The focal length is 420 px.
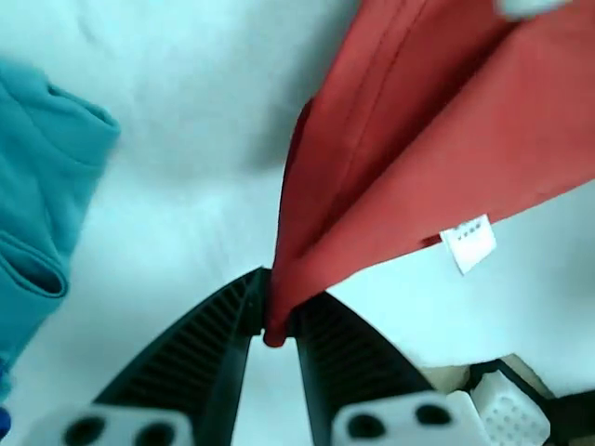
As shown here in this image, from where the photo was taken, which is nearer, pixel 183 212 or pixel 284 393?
pixel 183 212

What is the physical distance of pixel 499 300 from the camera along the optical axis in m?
0.218

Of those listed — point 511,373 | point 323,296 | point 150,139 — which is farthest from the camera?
point 511,373

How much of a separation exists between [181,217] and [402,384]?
0.128 meters

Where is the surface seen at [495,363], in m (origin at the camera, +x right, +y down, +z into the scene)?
(0.117, 0.082, 0.240)

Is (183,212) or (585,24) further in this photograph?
(183,212)

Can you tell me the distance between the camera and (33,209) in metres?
0.155

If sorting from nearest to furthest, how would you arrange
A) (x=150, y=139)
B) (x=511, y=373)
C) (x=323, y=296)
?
(x=323, y=296), (x=150, y=139), (x=511, y=373)

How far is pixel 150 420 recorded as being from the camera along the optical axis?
72 mm

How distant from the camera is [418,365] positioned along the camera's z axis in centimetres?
23.8

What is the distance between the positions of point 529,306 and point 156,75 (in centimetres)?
21.1

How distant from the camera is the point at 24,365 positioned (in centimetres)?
22.2

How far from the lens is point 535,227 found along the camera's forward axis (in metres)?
0.198

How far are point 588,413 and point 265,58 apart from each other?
27.8cm

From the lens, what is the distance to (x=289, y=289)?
0.124 m

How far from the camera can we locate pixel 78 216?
167 mm

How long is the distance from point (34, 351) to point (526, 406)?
0.267 metres

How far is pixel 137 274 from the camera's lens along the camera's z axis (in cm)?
19.9

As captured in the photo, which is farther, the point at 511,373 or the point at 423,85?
the point at 511,373

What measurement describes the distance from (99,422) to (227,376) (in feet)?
0.092

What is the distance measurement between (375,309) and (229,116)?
122mm

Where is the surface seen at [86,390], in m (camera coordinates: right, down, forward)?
(-0.111, 0.095, 0.234)

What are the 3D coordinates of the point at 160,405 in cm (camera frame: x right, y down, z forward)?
(-2.4, 3.5, 7.9)
